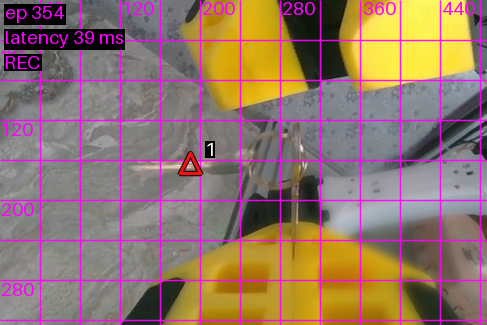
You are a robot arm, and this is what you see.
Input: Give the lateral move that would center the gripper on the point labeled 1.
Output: 13.7 centimeters left
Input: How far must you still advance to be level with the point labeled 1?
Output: 34.2 centimeters
